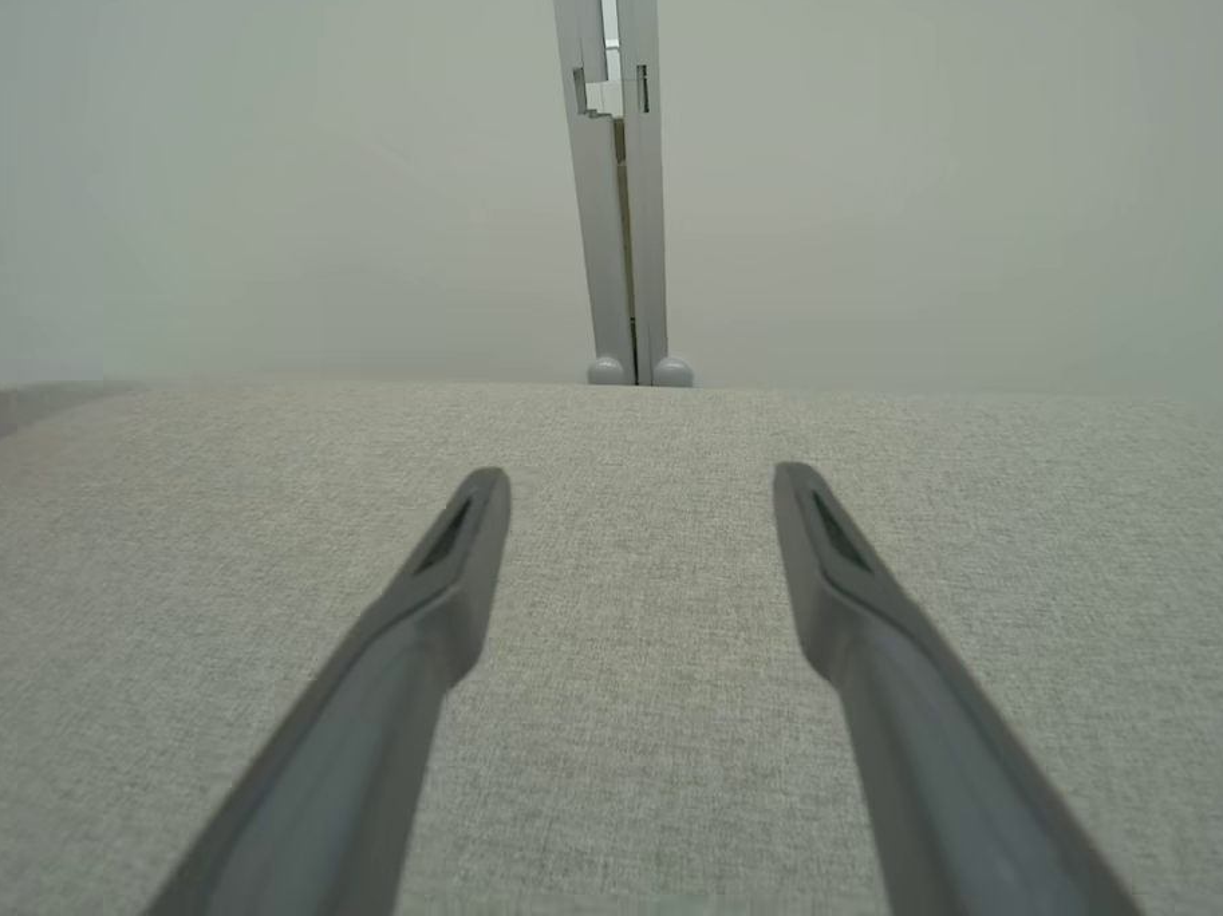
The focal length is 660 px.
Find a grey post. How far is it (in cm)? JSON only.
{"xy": [618, 220], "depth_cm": 60.2}
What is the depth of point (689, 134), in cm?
54.5
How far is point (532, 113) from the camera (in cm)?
56.1
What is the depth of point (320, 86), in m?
0.583
